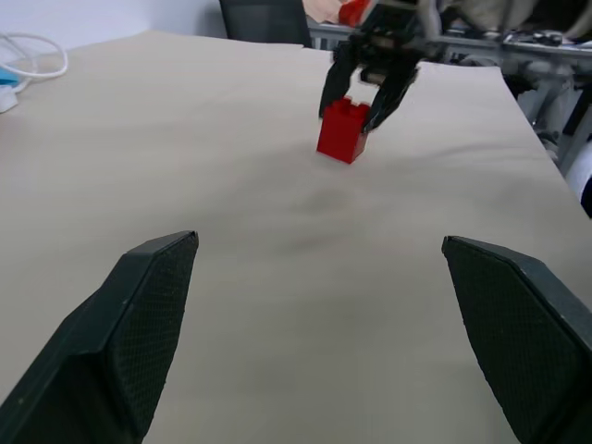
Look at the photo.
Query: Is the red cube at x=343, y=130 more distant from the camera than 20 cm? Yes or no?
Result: Yes.
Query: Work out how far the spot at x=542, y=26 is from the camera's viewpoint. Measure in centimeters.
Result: ~28.6 cm.
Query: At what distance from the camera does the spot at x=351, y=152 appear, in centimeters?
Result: ~34.7 cm.
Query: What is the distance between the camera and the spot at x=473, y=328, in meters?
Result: ~0.085 m.
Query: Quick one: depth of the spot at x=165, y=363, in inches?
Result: ~3.0 in.
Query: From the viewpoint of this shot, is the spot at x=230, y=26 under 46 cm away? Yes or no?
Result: No.
